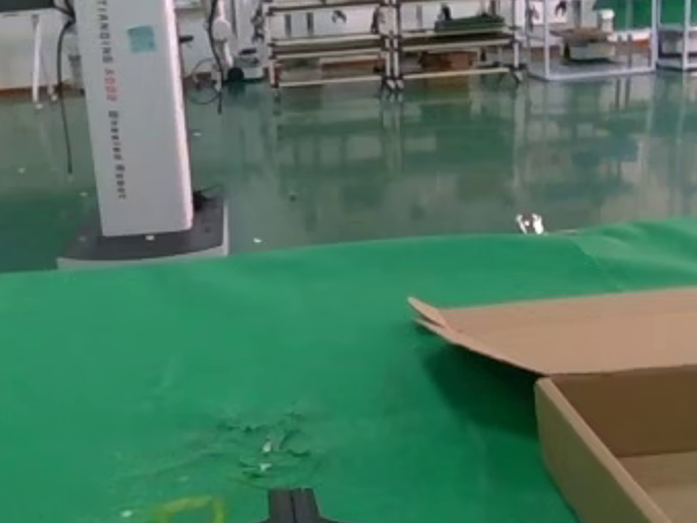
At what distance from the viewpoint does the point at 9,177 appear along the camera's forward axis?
4460mm

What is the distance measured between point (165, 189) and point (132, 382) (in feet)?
7.12

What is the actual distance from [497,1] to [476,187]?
2.71 m

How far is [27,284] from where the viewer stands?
2.637 feet

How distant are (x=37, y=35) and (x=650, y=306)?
647.4cm

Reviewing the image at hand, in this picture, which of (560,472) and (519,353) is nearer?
(560,472)

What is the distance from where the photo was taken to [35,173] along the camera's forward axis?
454.4cm

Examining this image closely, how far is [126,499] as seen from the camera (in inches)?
19.34

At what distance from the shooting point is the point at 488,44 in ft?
19.72

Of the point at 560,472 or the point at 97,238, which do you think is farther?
the point at 97,238

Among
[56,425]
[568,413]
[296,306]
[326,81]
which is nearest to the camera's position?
[568,413]

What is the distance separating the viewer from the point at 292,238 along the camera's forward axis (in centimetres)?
327.0

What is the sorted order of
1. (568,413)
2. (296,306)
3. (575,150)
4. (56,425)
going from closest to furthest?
1. (568,413)
2. (56,425)
3. (296,306)
4. (575,150)

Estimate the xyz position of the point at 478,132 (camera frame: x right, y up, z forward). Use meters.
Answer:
(0.731, 0.743, 4.713)

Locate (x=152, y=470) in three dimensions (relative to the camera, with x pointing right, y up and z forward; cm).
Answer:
(-12.8, -13.7, 52.1)

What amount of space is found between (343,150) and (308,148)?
7.62 inches

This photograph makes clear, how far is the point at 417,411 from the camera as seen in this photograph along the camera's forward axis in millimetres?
585

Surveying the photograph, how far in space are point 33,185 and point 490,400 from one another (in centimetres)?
420.9

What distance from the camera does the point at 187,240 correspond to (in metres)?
2.72

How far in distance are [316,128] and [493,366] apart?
436.2cm

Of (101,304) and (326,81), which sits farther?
(326,81)

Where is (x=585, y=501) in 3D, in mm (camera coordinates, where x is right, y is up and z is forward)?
(123, -126, 452)

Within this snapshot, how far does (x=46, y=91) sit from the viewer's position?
251.79 inches
